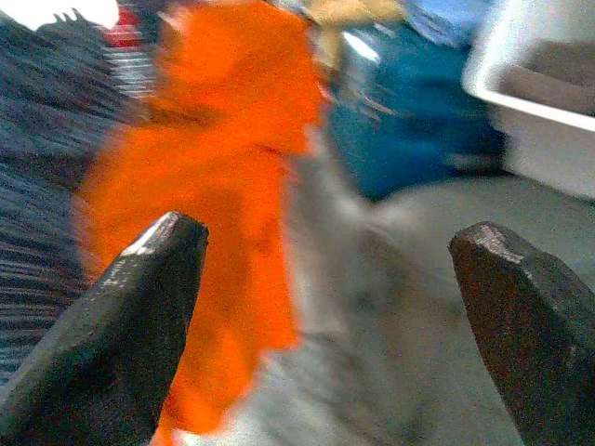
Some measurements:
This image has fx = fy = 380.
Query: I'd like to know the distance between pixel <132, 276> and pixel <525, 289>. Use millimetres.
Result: Approximately 71 millimetres.
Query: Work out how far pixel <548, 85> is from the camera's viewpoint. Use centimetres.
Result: Around 43.4 centimetres.
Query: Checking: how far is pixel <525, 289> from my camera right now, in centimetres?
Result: Roughly 6.9 centimetres.
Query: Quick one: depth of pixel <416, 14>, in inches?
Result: Close to 22.6 inches.
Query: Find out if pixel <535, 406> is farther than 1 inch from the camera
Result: yes
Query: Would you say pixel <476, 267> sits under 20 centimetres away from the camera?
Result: yes
